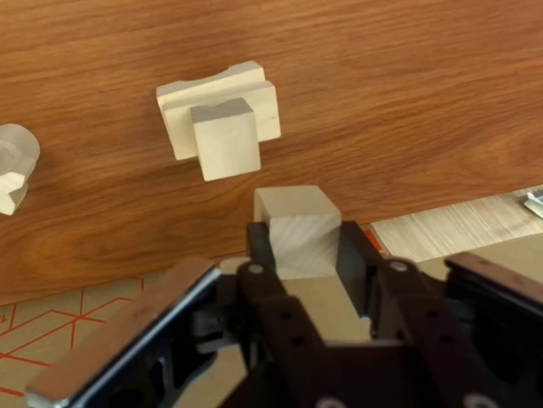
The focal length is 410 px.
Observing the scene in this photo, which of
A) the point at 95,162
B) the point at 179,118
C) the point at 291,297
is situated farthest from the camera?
the point at 95,162

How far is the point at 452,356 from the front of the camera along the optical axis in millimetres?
85

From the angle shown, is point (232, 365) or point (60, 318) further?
point (60, 318)

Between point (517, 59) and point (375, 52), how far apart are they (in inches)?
3.99

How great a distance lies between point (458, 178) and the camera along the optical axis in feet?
1.072

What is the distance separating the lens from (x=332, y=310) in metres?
0.287

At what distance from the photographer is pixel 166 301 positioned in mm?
106

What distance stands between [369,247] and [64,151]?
7.82 inches

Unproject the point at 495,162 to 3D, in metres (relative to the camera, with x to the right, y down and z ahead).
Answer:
(0.168, -0.031, 0.328)

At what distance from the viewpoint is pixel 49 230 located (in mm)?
271

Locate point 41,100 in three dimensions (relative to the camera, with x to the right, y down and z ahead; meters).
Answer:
(-0.135, -0.061, 0.234)

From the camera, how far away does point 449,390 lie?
0.076 metres

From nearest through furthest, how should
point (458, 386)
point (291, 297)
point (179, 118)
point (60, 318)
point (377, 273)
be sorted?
1. point (458, 386)
2. point (291, 297)
3. point (377, 273)
4. point (179, 118)
5. point (60, 318)

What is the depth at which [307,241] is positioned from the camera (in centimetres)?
16.6

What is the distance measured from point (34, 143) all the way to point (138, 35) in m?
0.089

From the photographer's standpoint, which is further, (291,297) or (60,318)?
(60,318)

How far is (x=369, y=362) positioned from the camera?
93mm

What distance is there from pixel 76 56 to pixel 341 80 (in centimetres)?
16.1

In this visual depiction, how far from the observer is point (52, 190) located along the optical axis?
259 mm

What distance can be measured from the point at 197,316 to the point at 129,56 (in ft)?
0.590

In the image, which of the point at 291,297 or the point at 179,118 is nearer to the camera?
the point at 291,297

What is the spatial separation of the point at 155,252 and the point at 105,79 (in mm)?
125

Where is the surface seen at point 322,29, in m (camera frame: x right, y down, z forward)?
(0.030, -0.104, 0.253)
